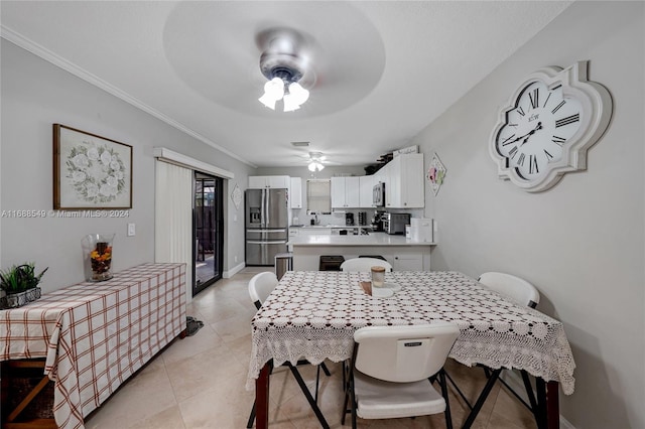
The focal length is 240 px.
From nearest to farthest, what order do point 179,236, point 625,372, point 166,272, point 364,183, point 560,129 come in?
point 625,372 < point 560,129 < point 166,272 < point 179,236 < point 364,183

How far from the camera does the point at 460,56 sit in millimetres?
1763

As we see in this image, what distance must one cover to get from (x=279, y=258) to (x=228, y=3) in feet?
10.9

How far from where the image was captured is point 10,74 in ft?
4.88

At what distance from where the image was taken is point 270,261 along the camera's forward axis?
221 inches

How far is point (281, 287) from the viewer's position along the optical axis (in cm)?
174

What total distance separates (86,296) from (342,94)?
242 cm

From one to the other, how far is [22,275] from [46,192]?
0.57 m

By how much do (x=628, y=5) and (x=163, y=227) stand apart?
154 inches

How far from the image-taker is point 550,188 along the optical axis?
4.89 ft

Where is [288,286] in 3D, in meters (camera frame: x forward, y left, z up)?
(1.77, 0.25, -0.52)

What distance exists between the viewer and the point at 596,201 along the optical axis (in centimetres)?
124

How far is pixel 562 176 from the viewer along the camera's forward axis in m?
1.41

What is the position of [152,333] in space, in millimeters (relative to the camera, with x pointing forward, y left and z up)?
(2127, 1488, -1046)

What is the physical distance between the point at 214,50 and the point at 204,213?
3.36 meters

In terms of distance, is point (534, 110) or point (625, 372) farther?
point (534, 110)

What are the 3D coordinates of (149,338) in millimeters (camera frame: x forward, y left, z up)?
(2090, 1488, -1071)

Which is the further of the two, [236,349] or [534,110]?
[236,349]

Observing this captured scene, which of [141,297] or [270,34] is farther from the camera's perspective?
[141,297]

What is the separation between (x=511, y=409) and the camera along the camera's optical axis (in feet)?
5.37

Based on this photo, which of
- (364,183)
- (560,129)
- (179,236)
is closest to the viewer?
(560,129)

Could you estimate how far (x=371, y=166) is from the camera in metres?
5.79

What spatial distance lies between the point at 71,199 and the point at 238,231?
3.47 meters
